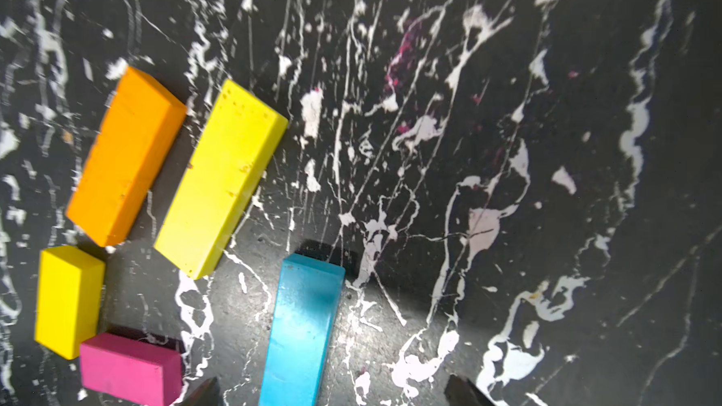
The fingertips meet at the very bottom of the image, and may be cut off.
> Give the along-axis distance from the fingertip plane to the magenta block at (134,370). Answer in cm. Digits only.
4.8
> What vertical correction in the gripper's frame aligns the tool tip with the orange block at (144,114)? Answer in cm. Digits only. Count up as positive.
+7.8
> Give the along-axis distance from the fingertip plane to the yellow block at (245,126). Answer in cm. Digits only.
6.8
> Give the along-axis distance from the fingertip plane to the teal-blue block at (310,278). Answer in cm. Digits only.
4.3
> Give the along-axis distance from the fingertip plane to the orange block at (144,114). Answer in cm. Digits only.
8.1
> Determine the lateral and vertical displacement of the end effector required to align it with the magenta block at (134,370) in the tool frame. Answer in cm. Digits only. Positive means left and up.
+12.2, -5.1
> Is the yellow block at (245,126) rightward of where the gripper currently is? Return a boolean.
false
